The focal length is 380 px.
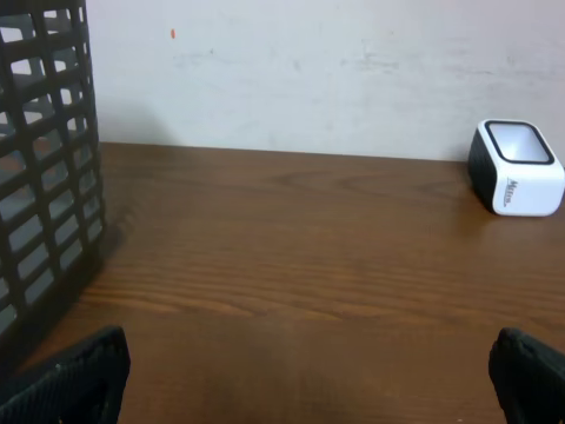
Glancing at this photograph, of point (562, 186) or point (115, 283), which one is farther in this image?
point (562, 186)

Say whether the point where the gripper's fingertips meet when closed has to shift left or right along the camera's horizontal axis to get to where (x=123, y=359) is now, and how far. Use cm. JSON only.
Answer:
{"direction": "left", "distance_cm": 4.7}

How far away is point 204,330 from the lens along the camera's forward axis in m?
0.309

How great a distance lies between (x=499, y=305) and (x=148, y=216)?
0.376 metres

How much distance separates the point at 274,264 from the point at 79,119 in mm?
206

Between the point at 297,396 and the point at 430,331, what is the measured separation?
0.125 metres

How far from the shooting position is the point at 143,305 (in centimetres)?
33.0

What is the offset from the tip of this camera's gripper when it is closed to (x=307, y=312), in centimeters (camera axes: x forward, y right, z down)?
(23.0, 1.7, 5.2)

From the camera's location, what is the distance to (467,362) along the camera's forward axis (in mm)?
283

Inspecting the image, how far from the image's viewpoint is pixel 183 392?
264mm

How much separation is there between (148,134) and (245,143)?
0.481 feet

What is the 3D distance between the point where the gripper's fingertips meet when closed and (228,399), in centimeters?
19.3

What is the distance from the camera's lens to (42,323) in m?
0.290

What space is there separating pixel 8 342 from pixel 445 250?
384mm

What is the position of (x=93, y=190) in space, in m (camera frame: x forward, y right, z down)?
(0.319, -0.152, -0.018)

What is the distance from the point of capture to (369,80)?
0.531 metres

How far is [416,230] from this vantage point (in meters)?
0.433

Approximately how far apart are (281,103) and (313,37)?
0.326 feet

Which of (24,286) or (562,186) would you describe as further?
(562,186)

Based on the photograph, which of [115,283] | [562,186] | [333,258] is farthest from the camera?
[562,186]

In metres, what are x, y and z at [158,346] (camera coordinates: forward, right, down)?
(0.296, -0.094, 0.102)

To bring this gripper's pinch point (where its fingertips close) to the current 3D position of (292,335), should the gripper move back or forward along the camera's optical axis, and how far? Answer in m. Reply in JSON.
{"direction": "forward", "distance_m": 0.211}

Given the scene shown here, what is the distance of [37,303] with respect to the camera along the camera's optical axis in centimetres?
27.4

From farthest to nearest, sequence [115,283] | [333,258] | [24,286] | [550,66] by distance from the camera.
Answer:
1. [550,66]
2. [333,258]
3. [115,283]
4. [24,286]

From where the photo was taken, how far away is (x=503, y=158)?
43.7cm

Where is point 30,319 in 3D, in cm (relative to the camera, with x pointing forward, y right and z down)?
(27.2, -17.3, 7.4)
